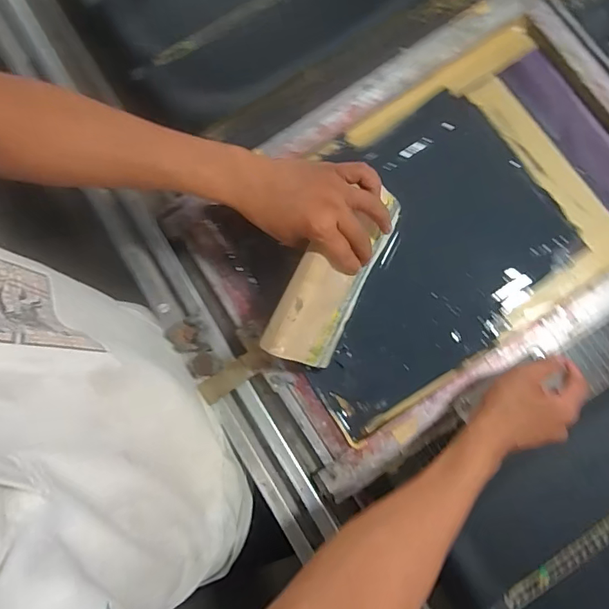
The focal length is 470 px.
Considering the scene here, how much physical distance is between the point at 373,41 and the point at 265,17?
0.507ft

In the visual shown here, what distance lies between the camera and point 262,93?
2.063 feet

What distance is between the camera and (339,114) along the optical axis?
57.5cm

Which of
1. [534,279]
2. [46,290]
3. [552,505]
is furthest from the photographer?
[534,279]

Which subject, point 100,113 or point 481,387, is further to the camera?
point 481,387

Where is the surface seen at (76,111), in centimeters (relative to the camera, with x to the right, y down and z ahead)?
(-17.0, -14.7, 37.4)

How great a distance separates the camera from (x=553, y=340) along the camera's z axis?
49.6 cm

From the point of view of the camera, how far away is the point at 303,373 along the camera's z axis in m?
0.546

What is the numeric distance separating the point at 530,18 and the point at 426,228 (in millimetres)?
293

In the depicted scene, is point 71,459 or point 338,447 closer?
point 71,459

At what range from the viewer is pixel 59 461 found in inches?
10.93

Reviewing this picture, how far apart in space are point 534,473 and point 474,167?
371 mm

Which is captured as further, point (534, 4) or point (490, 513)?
point (534, 4)

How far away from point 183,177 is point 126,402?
0.184 meters

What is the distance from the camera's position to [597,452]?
1.590 feet

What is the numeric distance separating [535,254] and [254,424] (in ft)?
1.285

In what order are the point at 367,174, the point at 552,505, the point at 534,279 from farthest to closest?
1. the point at 534,279
2. the point at 552,505
3. the point at 367,174

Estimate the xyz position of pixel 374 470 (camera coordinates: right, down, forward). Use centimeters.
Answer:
(8.0, 18.4, 51.6)

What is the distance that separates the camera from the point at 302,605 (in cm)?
31.7

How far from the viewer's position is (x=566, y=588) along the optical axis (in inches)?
20.81

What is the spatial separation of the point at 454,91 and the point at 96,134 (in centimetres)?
43.2

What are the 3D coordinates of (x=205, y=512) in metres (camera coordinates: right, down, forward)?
(-0.084, 0.185, 0.435)

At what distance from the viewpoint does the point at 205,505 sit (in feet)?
1.427
